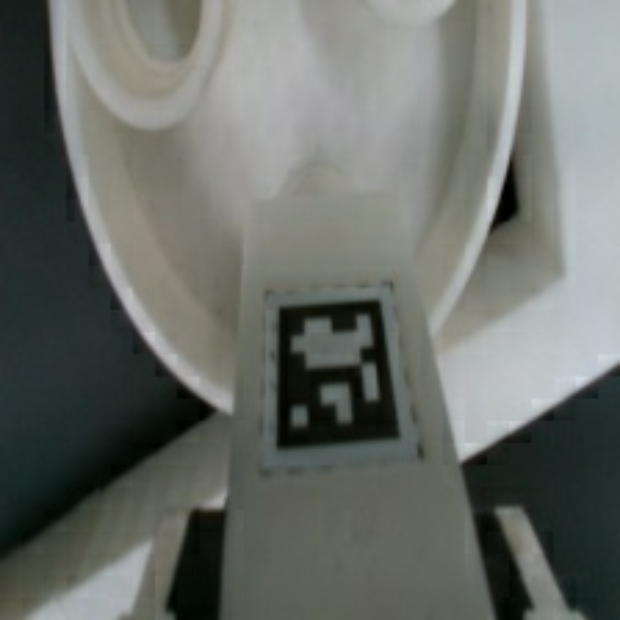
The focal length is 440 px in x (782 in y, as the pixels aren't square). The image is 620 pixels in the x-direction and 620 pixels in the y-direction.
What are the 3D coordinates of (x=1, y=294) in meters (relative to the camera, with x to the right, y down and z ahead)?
(-0.099, -0.002, 0.139)

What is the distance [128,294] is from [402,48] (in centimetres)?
7.7

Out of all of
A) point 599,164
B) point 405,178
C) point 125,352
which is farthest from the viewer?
point 125,352

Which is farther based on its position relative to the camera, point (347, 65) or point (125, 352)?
point (125, 352)

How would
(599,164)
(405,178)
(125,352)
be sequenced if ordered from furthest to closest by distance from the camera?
1. (125,352)
2. (405,178)
3. (599,164)

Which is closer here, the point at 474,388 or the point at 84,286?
the point at 474,388

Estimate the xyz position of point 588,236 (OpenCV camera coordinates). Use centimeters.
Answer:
(6.4, -0.9, 10.3)

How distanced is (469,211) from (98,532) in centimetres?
12.8

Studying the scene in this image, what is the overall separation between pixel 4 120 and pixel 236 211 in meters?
0.070

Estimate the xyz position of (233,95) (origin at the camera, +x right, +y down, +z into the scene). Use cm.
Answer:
(-2.2, -3.2, 11.7)

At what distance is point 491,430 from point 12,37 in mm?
144

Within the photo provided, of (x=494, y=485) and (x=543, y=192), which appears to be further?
(x=494, y=485)

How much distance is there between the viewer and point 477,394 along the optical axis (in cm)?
11.4

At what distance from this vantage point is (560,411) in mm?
147

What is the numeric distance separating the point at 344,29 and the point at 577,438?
11.1cm

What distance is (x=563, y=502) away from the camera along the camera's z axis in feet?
0.512

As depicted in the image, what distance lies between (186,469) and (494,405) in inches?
3.64

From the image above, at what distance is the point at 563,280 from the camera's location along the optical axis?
10.6cm

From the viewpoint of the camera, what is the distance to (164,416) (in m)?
0.149

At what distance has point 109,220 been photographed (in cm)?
10.5

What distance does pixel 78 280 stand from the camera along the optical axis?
138 millimetres

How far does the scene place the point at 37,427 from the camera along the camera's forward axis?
150 mm

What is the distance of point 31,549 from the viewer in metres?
0.158
